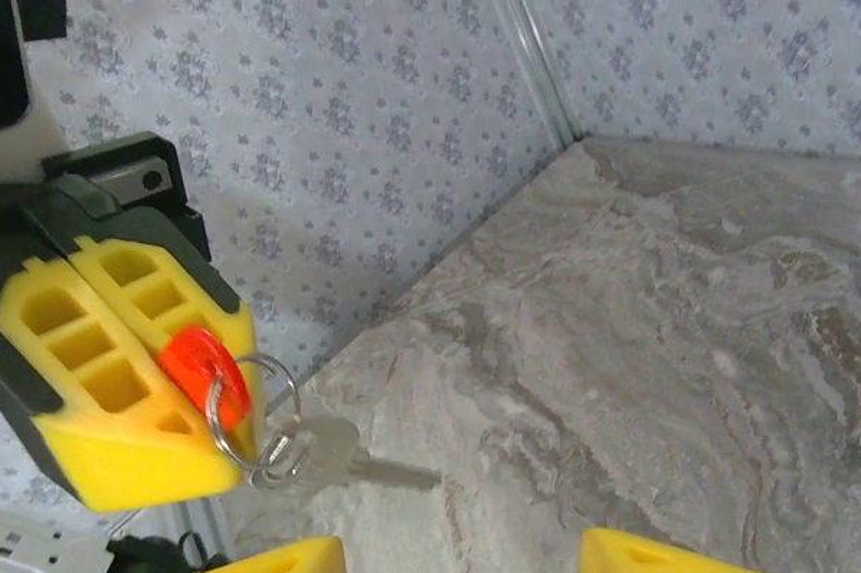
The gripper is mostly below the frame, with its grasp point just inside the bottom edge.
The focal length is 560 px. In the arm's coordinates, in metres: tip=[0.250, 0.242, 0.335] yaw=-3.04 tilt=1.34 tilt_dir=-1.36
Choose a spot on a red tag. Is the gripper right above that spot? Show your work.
Red tag: at (203, 372)
Where the gripper would land: below the picture
Error right in the picture: about -0.043 m
Error up in the picture: about 0.038 m
Picture right, in the arm's axes = (cos(yaw), sin(yaw)) = (cos(-3.04), sin(-3.04)) = (-0.995, -0.101)
Picture up, in the arm's axes = (-sin(yaw), cos(yaw)) = (0.101, -0.995)
Move = error right * picture right + error up * picture up = -0.043 * (-0.995, -0.101) + 0.038 * (0.101, -0.995) = (0.047, -0.033) m
New position = tip + move = (0.250, 0.242) + (0.047, -0.033) = (0.297, 0.209) m
Distance to move = sqrt(0.047^2 + (-0.033)^2) = 0.057 m
Lined up (within 0.02 m)? 0.057 >= 0.02, so no
